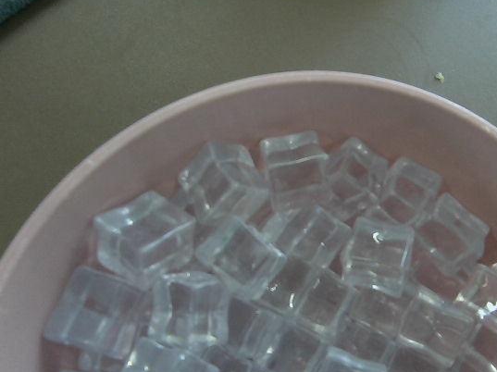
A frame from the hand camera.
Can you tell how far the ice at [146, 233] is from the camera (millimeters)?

I'd say 135 millimeters.

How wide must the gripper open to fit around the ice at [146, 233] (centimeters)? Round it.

It's about 3 centimeters across.

